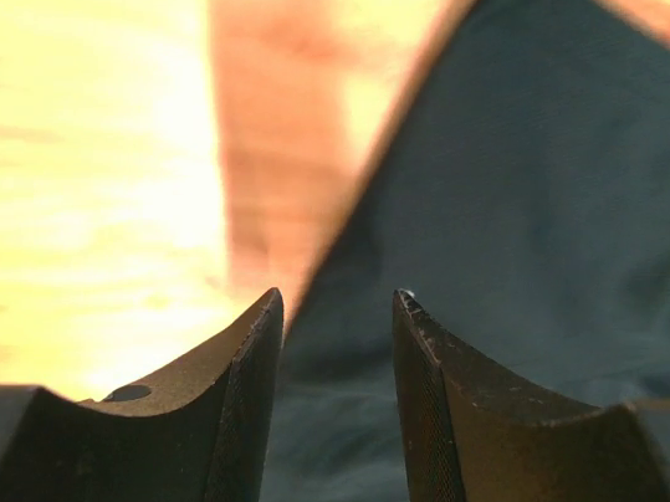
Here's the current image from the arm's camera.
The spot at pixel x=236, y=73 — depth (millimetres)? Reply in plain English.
Along the camera's viewing axis, the spot at pixel x=236, y=73 is 129 millimetres out.
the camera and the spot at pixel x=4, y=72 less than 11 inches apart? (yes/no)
yes
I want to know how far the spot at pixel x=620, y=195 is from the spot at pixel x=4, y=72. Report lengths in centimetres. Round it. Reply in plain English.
Going straight from the spot at pixel x=620, y=195 to the spot at pixel x=4, y=72 covers 19 centimetres.
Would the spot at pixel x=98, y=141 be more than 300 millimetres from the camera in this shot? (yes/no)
no
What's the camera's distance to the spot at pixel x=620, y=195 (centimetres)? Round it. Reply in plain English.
The spot at pixel x=620, y=195 lies at roughly 16 centimetres from the camera.
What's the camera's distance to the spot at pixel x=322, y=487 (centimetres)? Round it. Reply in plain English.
In this image, the depth of the spot at pixel x=322, y=487 is roughly 22 centimetres.
